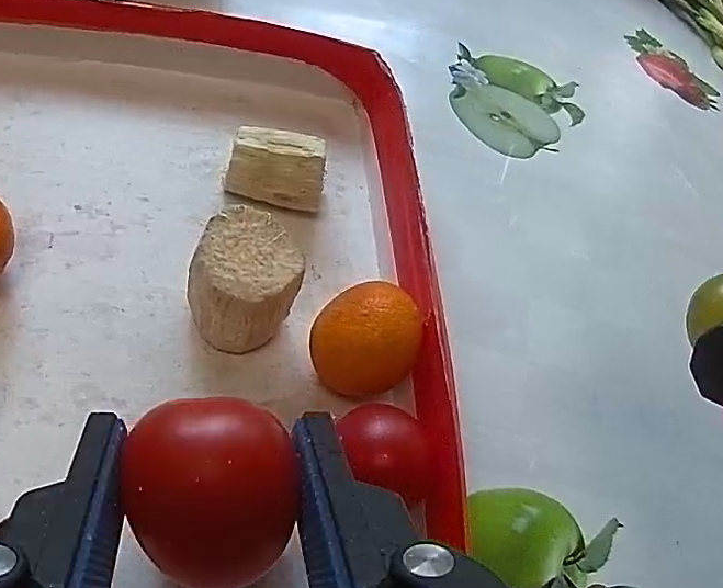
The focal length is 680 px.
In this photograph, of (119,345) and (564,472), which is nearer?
(119,345)

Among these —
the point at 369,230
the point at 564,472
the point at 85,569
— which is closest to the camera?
the point at 85,569

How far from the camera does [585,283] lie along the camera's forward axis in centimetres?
27.4

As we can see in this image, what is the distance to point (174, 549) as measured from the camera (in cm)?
10.4

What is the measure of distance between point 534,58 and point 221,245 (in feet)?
0.875

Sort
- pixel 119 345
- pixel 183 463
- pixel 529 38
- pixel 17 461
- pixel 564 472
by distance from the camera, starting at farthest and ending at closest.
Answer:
1. pixel 529 38
2. pixel 564 472
3. pixel 119 345
4. pixel 17 461
5. pixel 183 463

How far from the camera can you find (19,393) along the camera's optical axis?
175 mm

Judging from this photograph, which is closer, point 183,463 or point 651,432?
point 183,463

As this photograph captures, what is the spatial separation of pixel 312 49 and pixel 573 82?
0.176 meters

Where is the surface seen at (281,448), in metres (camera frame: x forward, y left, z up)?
(0.113, 0.013, -0.026)

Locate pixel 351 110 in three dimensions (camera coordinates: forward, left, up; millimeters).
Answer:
(294, 3, 81)

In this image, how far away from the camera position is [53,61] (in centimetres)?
25.8

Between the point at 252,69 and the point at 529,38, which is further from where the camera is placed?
the point at 529,38

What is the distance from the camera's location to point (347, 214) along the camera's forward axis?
257 millimetres

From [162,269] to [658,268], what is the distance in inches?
8.64

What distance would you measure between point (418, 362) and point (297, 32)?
15.5 cm

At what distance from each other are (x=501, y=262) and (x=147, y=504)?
195 millimetres

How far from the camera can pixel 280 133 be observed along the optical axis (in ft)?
0.770

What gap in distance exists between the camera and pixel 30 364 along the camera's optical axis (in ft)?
0.593

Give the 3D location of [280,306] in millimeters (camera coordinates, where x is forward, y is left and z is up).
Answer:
(197, 24, -4)

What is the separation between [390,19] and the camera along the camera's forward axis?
36.5 centimetres

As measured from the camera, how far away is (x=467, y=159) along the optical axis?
30.3 cm

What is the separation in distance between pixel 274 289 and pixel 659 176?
247 millimetres
